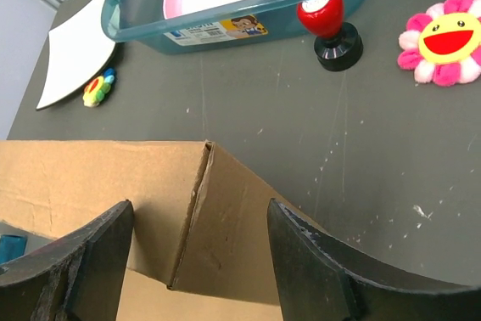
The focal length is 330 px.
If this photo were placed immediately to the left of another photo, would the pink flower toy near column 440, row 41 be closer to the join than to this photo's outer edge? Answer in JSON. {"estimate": "yes"}
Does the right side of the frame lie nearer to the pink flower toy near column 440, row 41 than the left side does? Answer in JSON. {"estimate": "yes"}
